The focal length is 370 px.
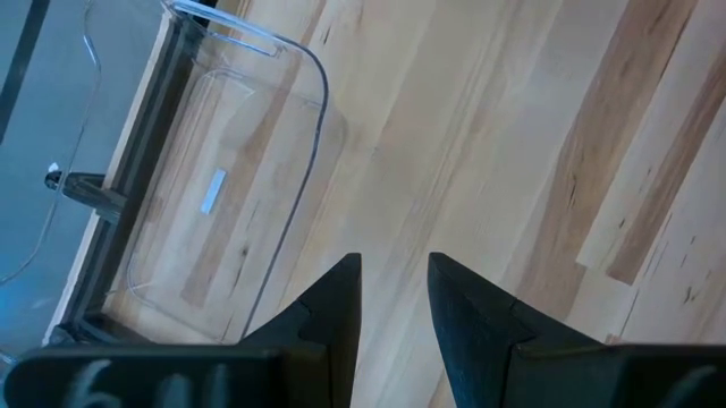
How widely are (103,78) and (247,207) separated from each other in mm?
186

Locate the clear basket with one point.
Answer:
[227, 194]

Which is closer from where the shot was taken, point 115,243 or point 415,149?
point 415,149

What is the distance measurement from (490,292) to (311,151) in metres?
0.26

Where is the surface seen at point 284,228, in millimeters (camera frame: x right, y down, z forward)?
(-70, 18, 318)

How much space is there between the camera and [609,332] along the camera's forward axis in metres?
0.28

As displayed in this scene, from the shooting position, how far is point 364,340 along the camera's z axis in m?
0.31

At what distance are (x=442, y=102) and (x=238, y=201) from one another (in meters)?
0.19

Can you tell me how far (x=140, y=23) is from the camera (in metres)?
0.33

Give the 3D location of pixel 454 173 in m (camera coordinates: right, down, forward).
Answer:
(0.071, -0.027, 0.296)

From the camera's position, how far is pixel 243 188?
324 mm

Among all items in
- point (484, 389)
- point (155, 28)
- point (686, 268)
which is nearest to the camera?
point (484, 389)

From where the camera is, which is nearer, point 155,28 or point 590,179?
point 590,179

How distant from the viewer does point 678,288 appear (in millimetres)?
271

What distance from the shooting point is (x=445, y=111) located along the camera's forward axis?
29.7cm

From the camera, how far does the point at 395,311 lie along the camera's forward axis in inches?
11.99

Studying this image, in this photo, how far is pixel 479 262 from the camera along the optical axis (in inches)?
11.56

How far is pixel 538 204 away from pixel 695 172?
0.11 metres
